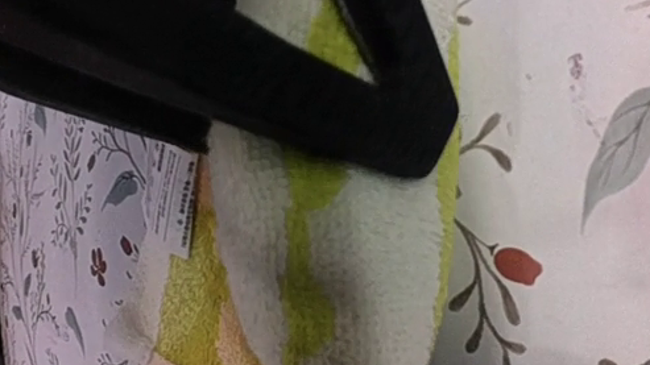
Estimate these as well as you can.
What planar nudge makes the fingers point straight at the white label? Answer in centimeters. Reply in plain English.
=> Shift it 5.7 cm to the left and 1.4 cm up.
